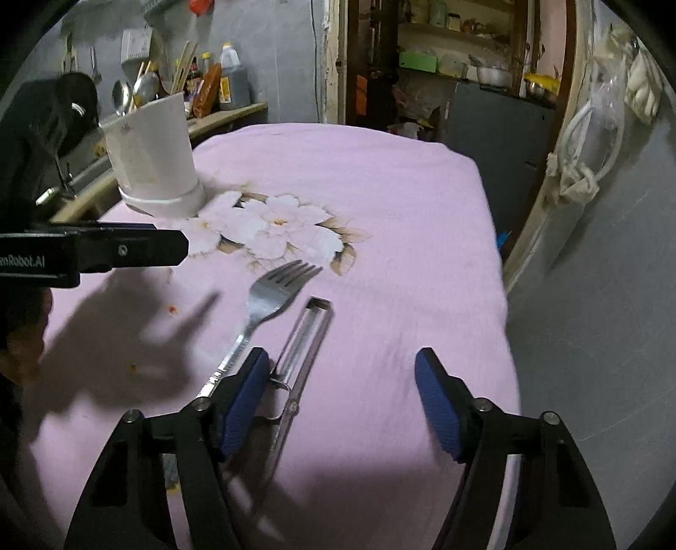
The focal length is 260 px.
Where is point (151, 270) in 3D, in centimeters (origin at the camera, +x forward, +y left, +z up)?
(16.9, 15.1, 1.3)

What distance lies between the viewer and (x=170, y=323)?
13.8 cm

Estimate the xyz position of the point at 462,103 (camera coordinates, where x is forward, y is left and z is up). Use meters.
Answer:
(0.733, -0.472, 0.701)

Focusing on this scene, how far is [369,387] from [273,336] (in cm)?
5.7

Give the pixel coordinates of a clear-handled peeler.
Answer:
(301, 350)

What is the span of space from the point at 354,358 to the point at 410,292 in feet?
0.204

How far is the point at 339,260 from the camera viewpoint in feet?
0.612

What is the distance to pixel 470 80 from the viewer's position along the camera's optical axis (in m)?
1.171

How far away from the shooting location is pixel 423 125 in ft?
4.663

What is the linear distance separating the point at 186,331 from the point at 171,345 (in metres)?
0.013

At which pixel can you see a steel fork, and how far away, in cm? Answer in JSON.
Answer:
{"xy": [257, 313], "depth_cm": 14.2}

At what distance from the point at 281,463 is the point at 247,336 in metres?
0.070

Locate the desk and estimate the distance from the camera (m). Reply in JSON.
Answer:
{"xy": [401, 203], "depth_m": 0.243}

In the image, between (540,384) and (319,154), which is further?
(540,384)

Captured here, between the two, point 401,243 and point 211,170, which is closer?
point 401,243

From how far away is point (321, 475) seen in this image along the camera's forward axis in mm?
89

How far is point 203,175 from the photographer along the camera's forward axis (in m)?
0.287

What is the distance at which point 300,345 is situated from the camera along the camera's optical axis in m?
0.132

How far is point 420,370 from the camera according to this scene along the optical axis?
4.43 inches

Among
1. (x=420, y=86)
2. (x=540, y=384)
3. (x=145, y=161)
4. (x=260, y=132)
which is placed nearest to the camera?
(x=145, y=161)
